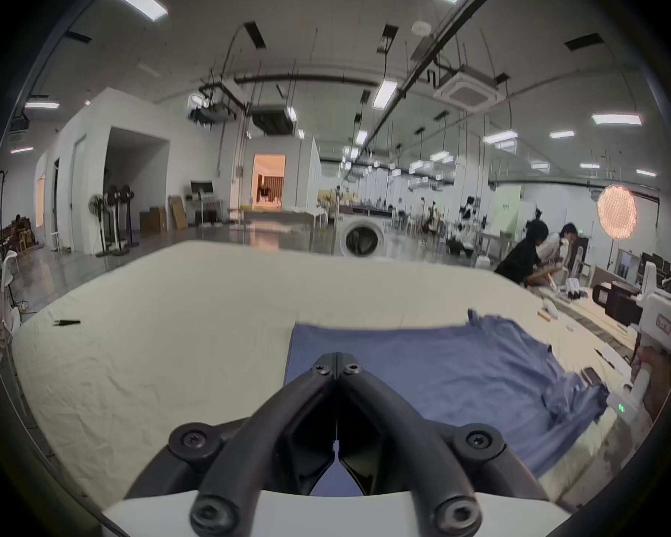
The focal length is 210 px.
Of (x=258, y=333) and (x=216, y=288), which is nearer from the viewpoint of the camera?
(x=258, y=333)

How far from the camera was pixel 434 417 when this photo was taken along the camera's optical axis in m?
0.240

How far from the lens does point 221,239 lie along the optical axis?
3685 millimetres

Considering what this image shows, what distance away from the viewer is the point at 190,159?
423.6 cm

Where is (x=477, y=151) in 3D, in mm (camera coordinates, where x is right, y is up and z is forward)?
(4973, 4084, 5363)

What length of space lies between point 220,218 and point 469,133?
349.48 inches

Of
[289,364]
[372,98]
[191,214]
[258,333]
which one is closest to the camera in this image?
[289,364]

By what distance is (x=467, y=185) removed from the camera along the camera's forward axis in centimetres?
577.3

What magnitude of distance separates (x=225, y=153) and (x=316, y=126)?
4258 millimetres

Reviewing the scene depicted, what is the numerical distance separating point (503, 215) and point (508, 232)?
0.569 metres

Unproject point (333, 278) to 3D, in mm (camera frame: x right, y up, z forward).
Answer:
(-7, -36, 753)

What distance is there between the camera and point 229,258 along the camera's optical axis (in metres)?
0.832

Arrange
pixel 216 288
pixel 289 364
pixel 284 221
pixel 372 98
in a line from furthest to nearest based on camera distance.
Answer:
pixel 372 98, pixel 284 221, pixel 216 288, pixel 289 364

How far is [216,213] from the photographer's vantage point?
5.307m

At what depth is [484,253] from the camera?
528.1 cm

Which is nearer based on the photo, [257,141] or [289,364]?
[289,364]

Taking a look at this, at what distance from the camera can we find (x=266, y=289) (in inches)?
23.61

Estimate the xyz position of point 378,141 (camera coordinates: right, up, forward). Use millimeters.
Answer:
(1836, 5372, 7542)

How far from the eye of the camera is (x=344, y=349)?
1.268 feet

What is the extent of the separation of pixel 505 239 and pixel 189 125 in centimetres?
857.2

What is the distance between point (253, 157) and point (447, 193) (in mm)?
7476

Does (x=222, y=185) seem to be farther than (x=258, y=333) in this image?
Yes

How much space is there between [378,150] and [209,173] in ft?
21.221
